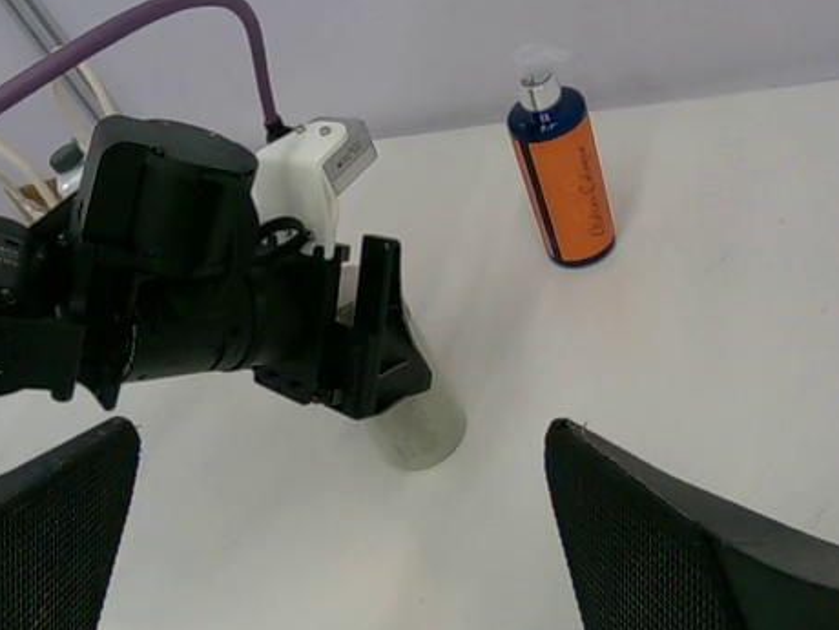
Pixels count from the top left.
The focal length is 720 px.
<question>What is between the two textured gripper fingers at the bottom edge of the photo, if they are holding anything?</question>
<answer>Nothing; they are open and empty.</answer>
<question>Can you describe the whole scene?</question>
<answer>A white tabletop meets a pale wall, with a dark blue bottle with an orange label and a clear pump top standing toward the back. On the left, a black robotic arm with a white part and a purple cable is at a pale, greenish-grey cylindrical object. Two dark, textured gripper fingers show at the bottom corners of the view.</answer>
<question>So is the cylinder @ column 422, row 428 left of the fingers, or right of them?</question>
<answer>Right</answer>
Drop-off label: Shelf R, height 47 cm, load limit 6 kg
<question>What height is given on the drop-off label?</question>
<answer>The label gives a height of 47 cm.</answer>
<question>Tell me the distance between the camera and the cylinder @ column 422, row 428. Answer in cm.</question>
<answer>~48.7 cm</answer>
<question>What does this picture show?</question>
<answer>A black robotic arm with a purple cable reaches over a white table to a pale cylindrical object, with a dark blue pump bottle with an orange label standing nearby.</answer>
